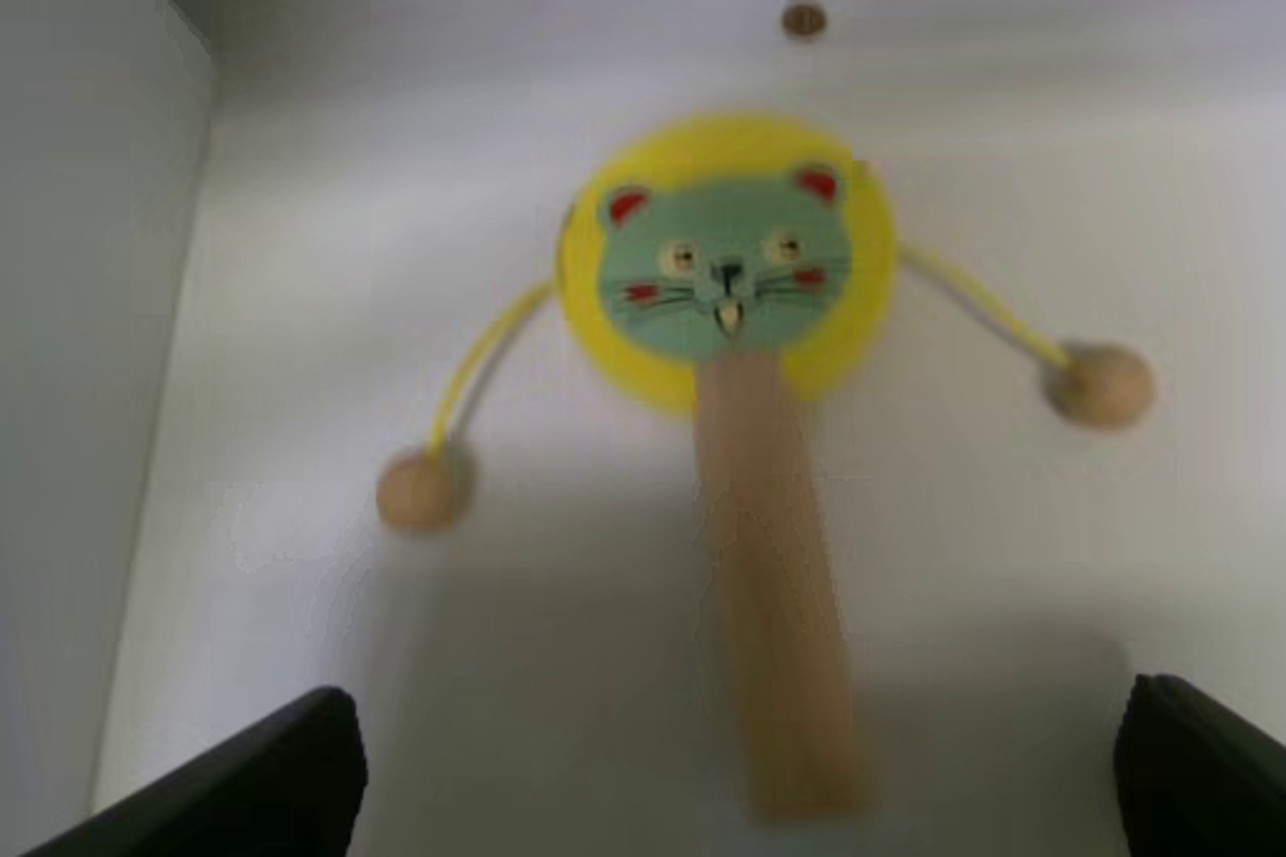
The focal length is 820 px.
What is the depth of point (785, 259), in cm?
12.5
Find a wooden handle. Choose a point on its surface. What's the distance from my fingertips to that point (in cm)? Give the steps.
Where the fingertips would meet: at (690, 710), depth ≈ 9.9 cm
Wooden handle: at (773, 572), depth ≈ 11.1 cm
Ahead = object depth - fingertip depth = 11.1 - 9.9 = 1.2 cm
Right of the fingertips ≈ 1.1 cm
Down from the fingertips ≈ -1.5 cm
Distance = √(ahead² + right² + down²) = √(1.2² + 1.1² + (-1.5)²) = 2.2 cm
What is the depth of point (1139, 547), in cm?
11.7
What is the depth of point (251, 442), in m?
0.133
